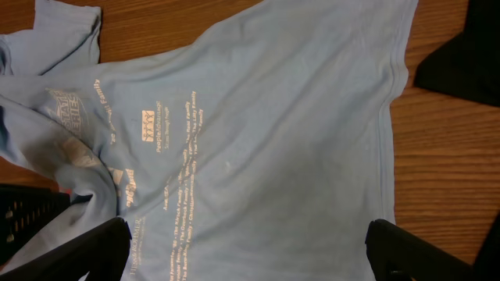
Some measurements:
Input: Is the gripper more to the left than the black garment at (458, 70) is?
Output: Yep
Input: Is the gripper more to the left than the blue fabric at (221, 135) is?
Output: Nope
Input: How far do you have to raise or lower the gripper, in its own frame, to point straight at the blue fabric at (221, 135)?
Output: 5 centimeters down
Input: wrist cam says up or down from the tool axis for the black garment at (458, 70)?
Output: Up
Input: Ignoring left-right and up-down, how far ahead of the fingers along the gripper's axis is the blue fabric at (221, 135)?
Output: 21 centimeters
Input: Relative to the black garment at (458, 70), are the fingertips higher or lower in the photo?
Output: Lower
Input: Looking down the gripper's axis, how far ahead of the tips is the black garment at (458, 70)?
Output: 20 centimeters
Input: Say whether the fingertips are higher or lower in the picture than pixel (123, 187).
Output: Lower
